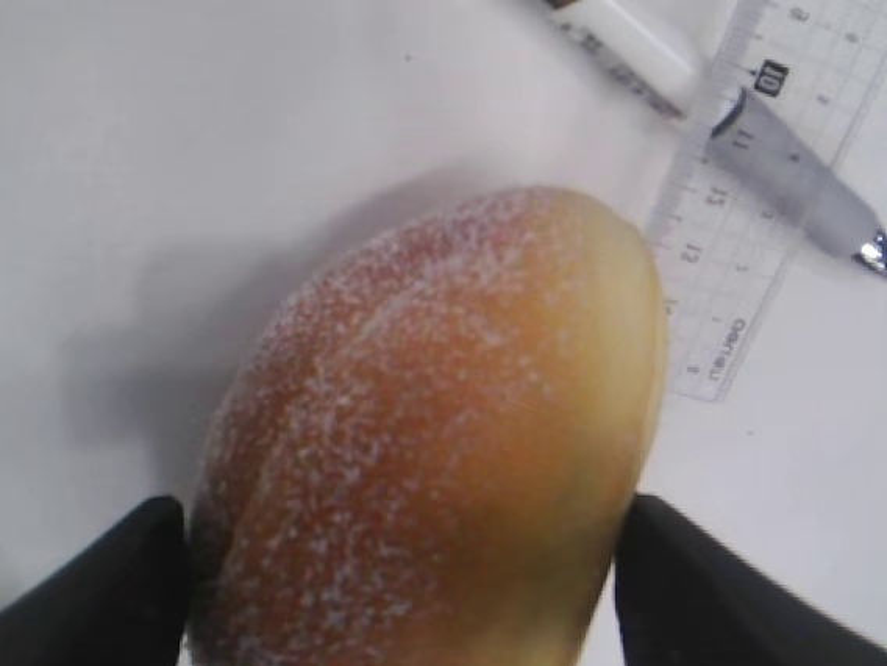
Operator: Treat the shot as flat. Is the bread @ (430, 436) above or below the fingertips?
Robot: Above
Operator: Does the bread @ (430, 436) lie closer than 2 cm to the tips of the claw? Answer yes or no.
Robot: No
